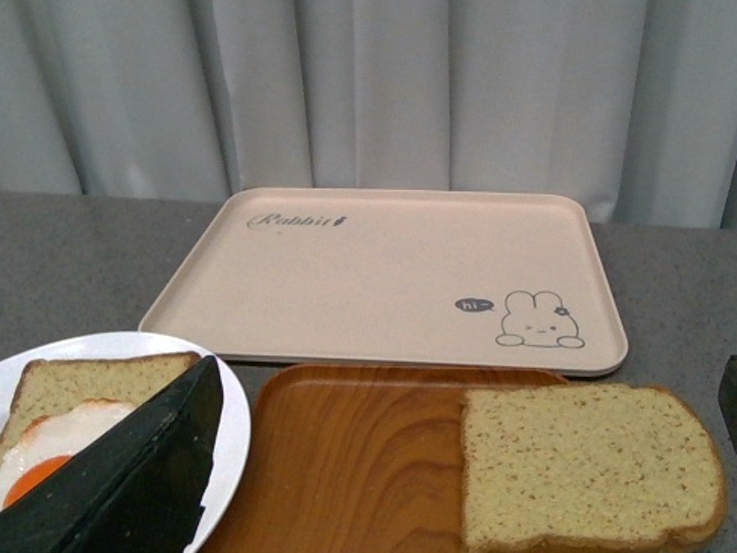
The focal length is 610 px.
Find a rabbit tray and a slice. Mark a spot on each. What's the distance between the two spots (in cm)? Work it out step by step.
Rabbit tray: pixel (417, 277), depth ≈ 54.4 cm
Slice: pixel (585, 474), depth ≈ 33.2 cm
Difference in the image plane ≈ 13.1 cm
Depth difference = 54.4 - 33.2 = 21.2 cm
Distance = √(difference in the image plane² + depth difference²) = √(13.1² + 21.2²) = 24.9 cm
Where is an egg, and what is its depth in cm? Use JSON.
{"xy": [52, 439], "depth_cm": 33.5}
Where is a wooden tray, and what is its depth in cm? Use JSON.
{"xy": [345, 505], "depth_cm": 35.0}
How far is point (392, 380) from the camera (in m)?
0.432
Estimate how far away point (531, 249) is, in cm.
58.0
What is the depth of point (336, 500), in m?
0.351
